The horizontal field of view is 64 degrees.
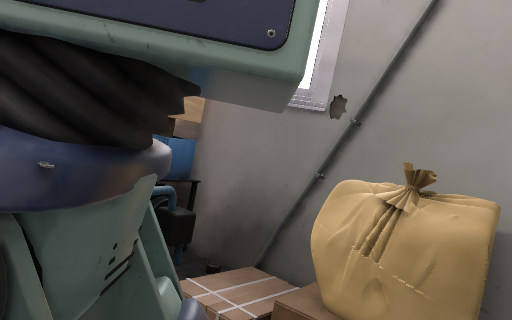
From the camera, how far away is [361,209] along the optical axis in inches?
39.94

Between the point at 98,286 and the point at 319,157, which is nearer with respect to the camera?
the point at 98,286

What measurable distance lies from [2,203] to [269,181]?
4.066ft

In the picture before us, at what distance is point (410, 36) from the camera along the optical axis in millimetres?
1135

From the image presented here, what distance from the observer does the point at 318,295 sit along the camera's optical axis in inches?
42.34

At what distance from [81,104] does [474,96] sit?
106.1cm

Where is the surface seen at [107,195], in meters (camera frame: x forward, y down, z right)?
(0.232, 0.020, -0.083)

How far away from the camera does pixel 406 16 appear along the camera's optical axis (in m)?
1.165

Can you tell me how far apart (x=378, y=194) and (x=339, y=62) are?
48.3cm

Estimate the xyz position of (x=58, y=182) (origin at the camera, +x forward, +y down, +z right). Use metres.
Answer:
(0.193, 0.010, -0.092)

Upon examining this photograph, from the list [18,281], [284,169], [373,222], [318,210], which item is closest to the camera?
[18,281]

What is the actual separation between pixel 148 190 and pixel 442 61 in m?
1.021

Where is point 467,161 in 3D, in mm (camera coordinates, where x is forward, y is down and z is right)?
(1049, 4, 536)

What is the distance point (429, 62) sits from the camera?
112.0 centimetres

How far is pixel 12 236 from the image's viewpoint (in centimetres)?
22.2

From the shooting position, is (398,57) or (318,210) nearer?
(398,57)

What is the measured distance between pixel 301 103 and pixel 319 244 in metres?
0.502

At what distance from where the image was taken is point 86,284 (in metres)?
0.264

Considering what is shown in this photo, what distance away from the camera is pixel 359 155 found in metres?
1.219

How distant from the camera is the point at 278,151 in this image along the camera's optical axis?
54.62 inches

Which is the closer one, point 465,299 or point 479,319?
point 465,299

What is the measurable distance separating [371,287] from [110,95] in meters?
0.842

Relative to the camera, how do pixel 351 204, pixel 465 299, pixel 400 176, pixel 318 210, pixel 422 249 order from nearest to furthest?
pixel 465 299
pixel 422 249
pixel 351 204
pixel 400 176
pixel 318 210
